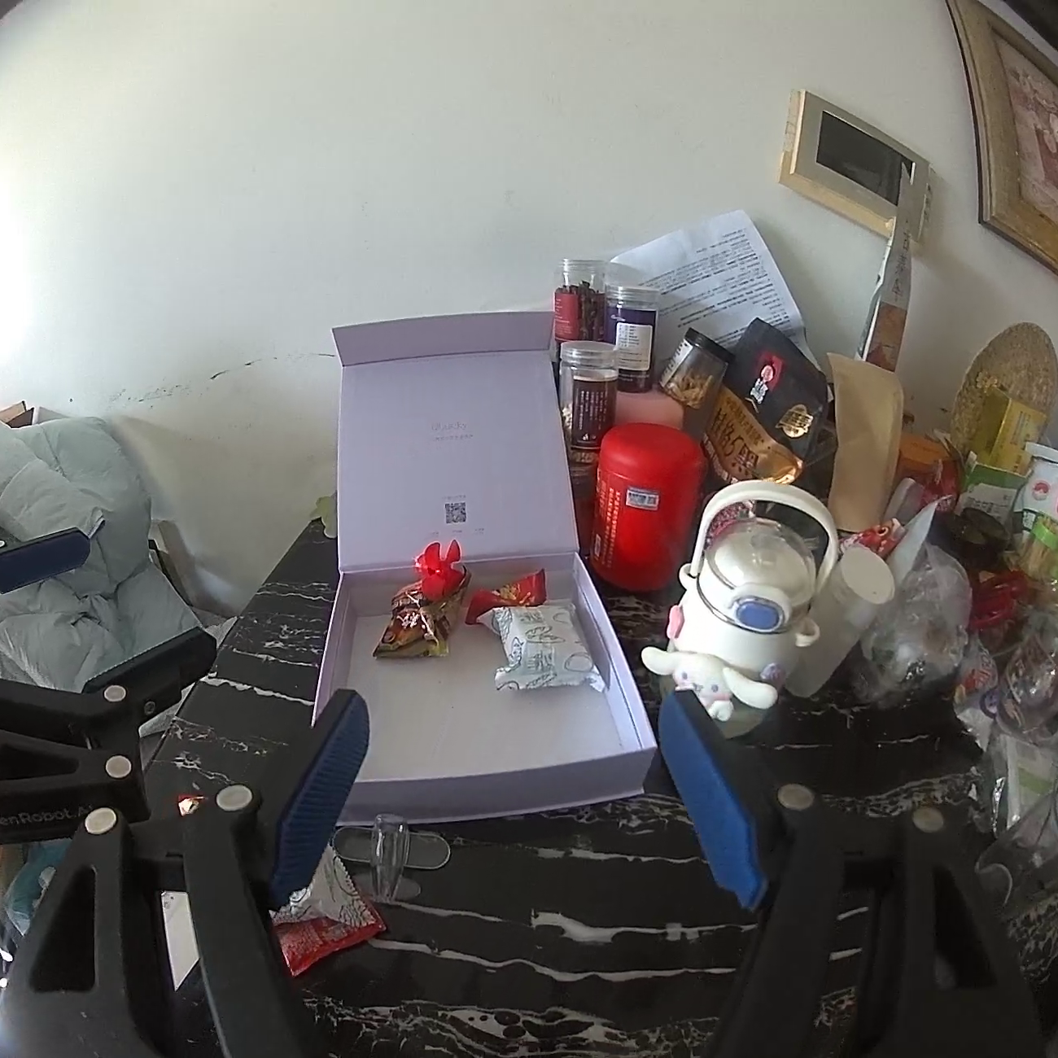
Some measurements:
If I drag the lid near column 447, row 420 straight away from the red canister, which way does it move in the image, left or right? -> Left.
Which way, left or right in the camera view, would the red canister need to slide to close the horizontal gap with the lid? -> Left.
